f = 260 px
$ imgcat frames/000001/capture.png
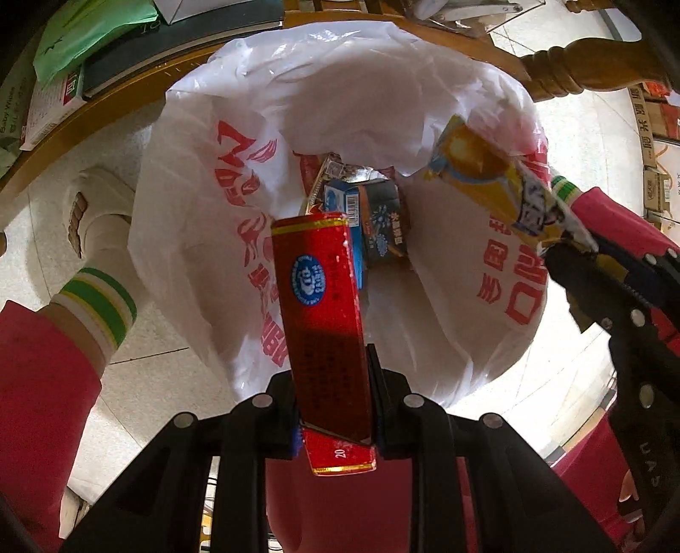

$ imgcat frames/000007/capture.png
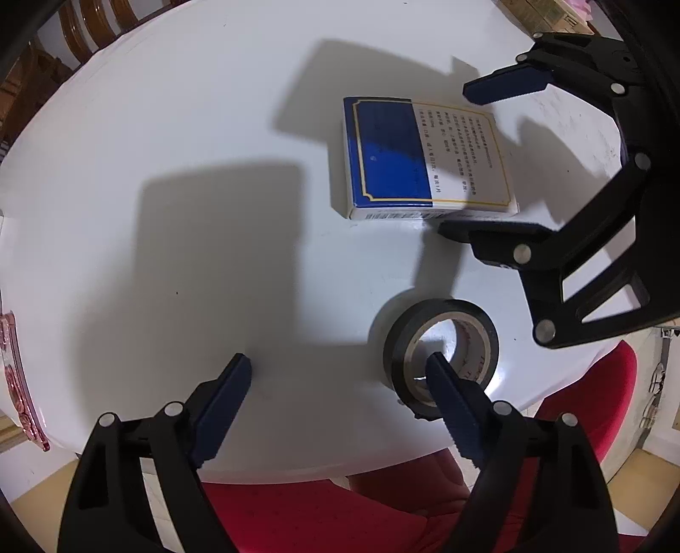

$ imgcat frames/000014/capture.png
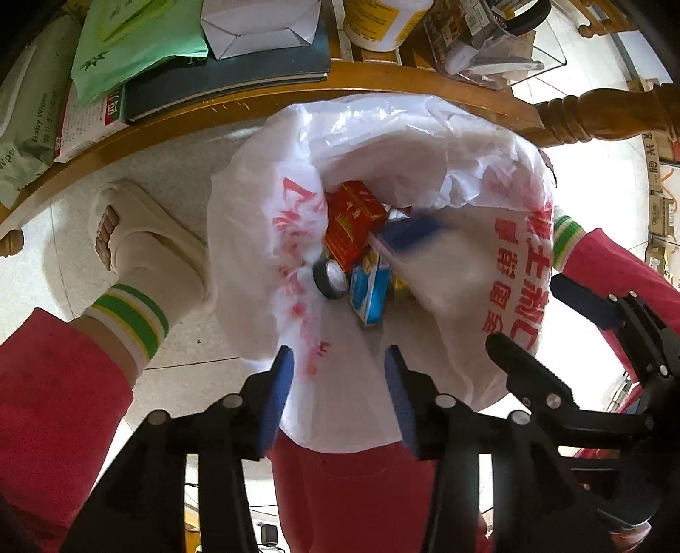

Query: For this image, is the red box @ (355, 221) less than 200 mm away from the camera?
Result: no
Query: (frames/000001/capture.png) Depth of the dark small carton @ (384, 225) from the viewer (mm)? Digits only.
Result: 287
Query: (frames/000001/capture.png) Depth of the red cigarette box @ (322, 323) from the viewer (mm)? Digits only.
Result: 71
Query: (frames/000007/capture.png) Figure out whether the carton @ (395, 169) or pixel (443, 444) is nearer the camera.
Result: carton @ (395, 169)
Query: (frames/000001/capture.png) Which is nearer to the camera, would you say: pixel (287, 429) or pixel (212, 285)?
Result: pixel (287, 429)
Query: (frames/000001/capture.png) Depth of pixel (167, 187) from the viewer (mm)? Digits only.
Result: 83
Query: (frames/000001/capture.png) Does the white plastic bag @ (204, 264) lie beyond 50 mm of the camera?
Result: yes
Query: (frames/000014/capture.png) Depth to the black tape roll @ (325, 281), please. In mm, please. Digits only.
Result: 294
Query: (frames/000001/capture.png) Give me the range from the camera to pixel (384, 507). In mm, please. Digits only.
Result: 183
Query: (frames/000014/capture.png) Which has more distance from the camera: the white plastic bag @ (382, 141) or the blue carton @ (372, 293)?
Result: blue carton
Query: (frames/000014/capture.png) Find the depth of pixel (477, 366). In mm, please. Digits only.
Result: 210
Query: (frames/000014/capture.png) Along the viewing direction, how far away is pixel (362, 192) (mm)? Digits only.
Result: 244
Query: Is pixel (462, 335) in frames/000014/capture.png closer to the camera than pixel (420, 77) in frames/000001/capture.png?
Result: no
